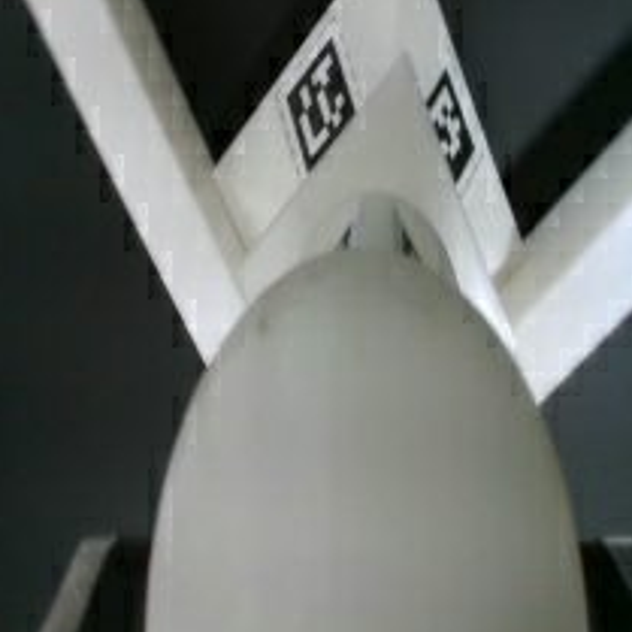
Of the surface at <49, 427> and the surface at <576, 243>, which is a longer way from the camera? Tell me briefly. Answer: The surface at <49, 427> is more distant.
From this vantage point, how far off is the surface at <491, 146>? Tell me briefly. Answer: I'd estimate 18.4 cm.
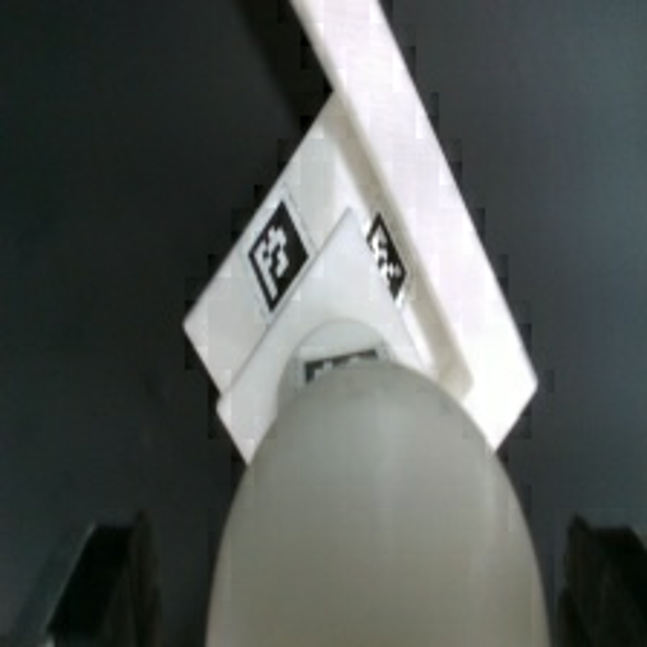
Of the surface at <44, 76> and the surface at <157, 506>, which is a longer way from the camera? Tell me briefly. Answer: The surface at <157, 506> is more distant.
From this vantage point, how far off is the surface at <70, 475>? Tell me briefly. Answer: I'd estimate 20.7 cm.
